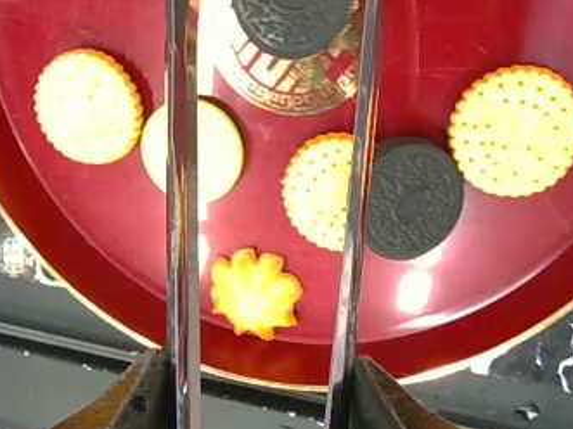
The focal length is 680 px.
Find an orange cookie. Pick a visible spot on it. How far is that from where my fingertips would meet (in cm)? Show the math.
Where the fingertips would meet: pixel (260, 371), depth ≈ 14.9 cm
Orange cookie: pixel (255, 293), depth ≈ 30.3 cm
Ahead = object depth − fingertip depth = 30.3 − 14.9 = 15.4 cm
Right of the fingertips ≈ -0.4 cm
Down from the fingertips ≈ -1.5 cm
Total distance = √(ahead² + right² + down²) = √(15.4² + (-0.4)² + (-1.5)²) = 15.5 cm
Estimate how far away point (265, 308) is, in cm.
30.4
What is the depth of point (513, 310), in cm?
27.6
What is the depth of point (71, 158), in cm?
29.9
